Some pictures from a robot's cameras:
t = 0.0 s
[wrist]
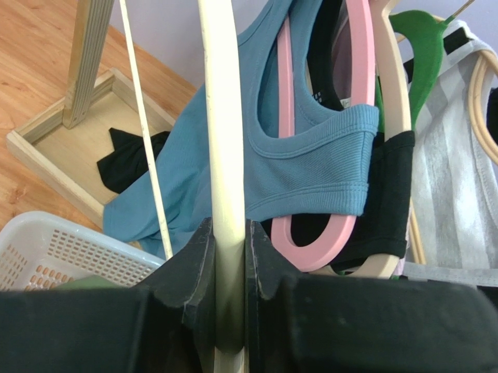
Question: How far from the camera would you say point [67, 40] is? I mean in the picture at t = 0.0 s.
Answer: 64.5cm

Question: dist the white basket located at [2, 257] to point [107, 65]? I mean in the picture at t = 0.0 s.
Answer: 43.8cm

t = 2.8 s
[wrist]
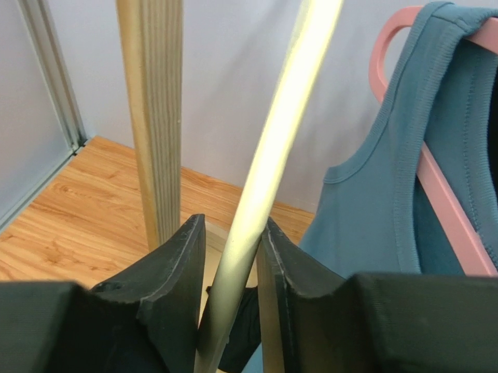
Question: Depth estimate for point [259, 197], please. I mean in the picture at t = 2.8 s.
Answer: 11.8cm

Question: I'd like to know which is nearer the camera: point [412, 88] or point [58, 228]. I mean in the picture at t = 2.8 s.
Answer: Point [412, 88]

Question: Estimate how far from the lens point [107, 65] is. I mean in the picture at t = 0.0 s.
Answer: 66.9cm

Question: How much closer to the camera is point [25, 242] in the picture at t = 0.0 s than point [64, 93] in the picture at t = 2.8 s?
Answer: 20.7cm

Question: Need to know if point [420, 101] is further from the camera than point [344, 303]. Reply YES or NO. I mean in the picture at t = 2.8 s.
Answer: YES

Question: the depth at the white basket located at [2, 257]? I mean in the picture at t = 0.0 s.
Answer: 38.7cm

